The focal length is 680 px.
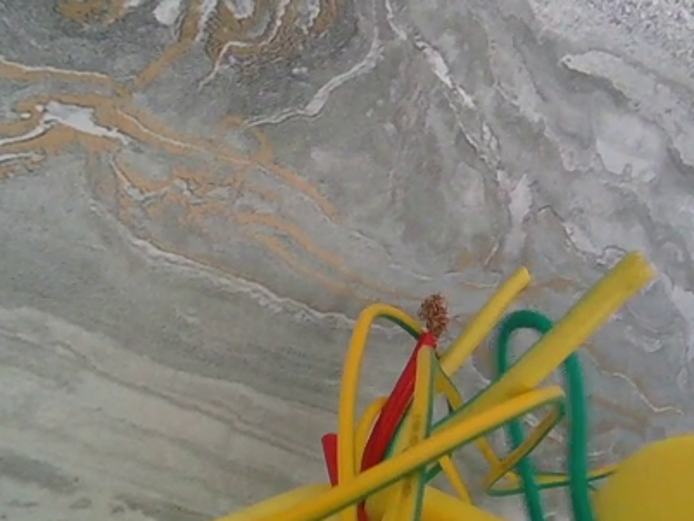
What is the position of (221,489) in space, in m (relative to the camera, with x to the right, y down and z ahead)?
(-0.020, 0.036, 0.106)

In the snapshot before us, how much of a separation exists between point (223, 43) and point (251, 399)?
0.06 m

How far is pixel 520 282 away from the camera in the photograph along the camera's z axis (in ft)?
0.45

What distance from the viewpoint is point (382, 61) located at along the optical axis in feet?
0.40

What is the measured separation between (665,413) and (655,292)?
0.097 ft

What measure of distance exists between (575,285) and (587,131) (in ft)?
0.11

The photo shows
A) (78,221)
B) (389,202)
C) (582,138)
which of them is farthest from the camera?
(582,138)

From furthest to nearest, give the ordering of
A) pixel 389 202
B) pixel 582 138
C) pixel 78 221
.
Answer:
1. pixel 582 138
2. pixel 389 202
3. pixel 78 221

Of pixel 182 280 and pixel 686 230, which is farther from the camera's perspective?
pixel 686 230

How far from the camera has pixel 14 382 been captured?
0.09m

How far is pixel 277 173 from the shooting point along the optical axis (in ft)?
0.37

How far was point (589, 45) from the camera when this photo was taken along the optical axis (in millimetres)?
149

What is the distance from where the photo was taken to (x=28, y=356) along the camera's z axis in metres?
0.09

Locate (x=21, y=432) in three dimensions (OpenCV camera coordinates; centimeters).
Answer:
(-4.5, 2.4, 9.2)

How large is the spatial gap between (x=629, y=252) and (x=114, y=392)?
0.378ft

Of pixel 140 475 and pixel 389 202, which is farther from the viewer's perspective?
pixel 389 202

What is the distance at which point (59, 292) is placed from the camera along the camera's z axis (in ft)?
0.31

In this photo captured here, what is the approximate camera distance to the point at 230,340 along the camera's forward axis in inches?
4.22

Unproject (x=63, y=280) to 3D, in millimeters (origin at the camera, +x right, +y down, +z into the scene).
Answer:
(-40, 3, 95)

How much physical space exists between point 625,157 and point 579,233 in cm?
2.4

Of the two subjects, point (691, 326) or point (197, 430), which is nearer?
point (197, 430)

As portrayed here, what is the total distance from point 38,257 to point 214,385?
0.03 m

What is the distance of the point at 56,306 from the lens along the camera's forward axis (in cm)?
9.4
